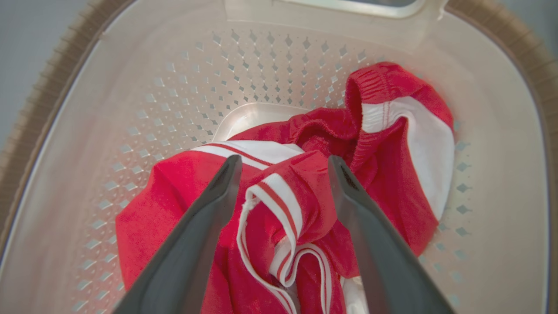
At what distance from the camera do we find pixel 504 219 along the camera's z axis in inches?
4.06

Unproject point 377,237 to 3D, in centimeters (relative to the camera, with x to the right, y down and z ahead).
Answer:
(3.1, 2.7, 6.6)

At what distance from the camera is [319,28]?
0.421ft

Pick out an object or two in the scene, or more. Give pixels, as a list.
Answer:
- red clothing [300,191]

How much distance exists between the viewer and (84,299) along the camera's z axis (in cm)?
11.9

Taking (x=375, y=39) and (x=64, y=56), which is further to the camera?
(x=375, y=39)

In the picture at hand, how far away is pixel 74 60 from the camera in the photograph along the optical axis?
0.095m

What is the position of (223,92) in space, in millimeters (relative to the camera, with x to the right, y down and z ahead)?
(-50, -53, 194)

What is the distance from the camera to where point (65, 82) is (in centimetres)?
9.5

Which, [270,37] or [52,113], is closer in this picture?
[52,113]

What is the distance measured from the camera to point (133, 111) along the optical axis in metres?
0.131

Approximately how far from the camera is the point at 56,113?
0.313 ft

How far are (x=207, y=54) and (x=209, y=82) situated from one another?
0.027 meters

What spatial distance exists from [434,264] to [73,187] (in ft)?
0.738

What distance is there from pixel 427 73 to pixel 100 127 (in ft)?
0.641

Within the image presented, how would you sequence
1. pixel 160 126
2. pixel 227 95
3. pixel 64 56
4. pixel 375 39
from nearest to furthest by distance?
pixel 64 56, pixel 375 39, pixel 160 126, pixel 227 95

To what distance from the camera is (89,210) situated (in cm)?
11.8

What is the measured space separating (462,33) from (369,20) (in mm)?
45
